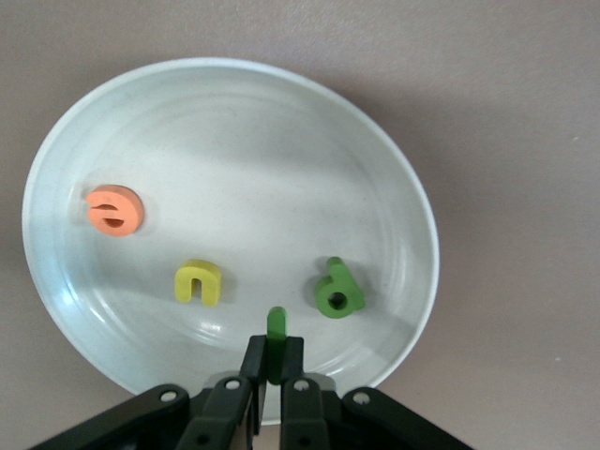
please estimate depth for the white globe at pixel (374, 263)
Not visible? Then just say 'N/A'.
N/A
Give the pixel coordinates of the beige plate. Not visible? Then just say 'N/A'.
(394, 178)
